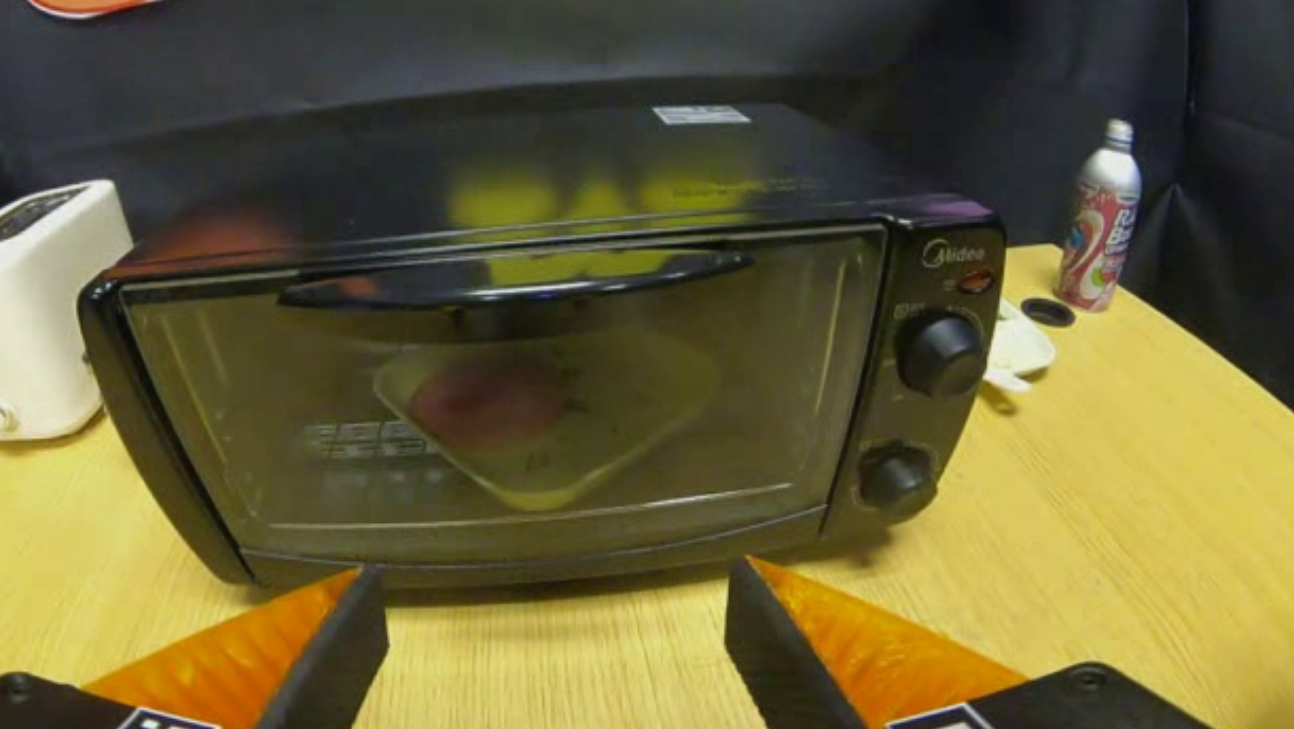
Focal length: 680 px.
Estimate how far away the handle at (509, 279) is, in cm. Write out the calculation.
Physical span ≈ 14.2 cm
Opposite edges: (280, 295), (751, 263)
Span in the image = √((751 - 280)² + (295 - 263)²) = 472 px
Distance from the camera = focal length · physical span / span in the image = 680 · 14.2 / 472 = 20.5 cm
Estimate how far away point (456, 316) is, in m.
0.193
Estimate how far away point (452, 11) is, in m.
0.549
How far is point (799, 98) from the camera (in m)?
0.619
